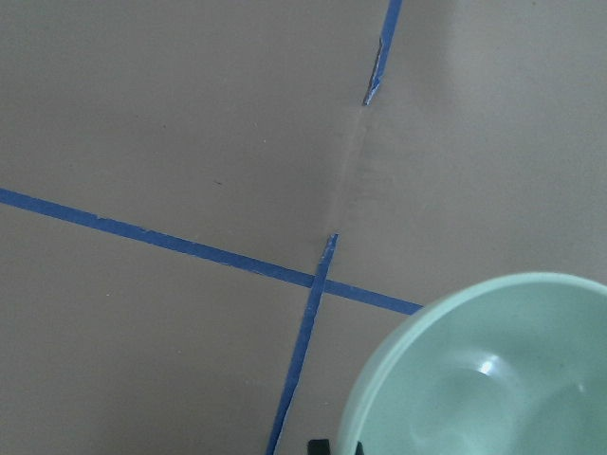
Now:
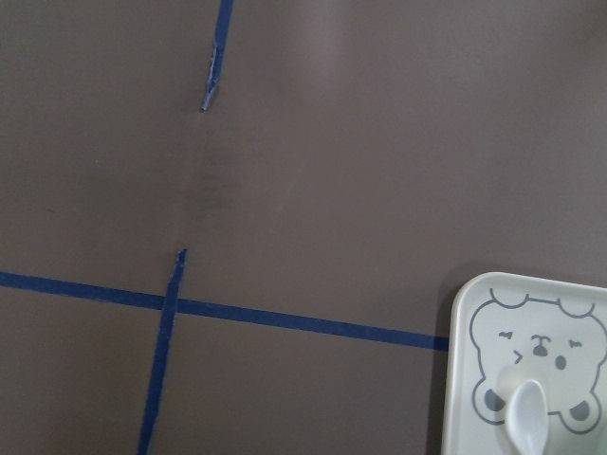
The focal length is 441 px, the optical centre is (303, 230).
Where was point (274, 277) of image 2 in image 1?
[412, 271]
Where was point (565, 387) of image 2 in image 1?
out of view
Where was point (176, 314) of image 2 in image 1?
[323, 293]
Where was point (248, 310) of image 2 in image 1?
[387, 298]
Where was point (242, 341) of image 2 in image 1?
[378, 326]
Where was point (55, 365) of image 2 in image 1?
[211, 326]
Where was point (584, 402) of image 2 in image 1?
out of view
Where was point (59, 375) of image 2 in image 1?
[213, 336]
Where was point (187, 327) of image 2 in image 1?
[331, 306]
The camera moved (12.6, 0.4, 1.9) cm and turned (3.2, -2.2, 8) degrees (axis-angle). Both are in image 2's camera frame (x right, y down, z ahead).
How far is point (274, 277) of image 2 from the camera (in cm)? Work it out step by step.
Same point in image 1: (412, 271)
Lens distortion: small
Without the rotation = (412, 271) rotated by (-3.2, 2.2, -8) degrees = (437, 279)
Shift in x = 437 - 274 = 163 px
Pixels from centre = 437 - 303 = 134 px
Depth = (focal length * move right - pixels from centre * move ahead) / shift = (441 * 12.6 - 134 * 1.9) / 163 = (5556.6 - 254.6) / 163 = 5302 / 163 = 32.5 cm
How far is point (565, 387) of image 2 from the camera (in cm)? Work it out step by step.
Same point in image 1: out of view, so can't triangulate
Depth: about 33.2 cm
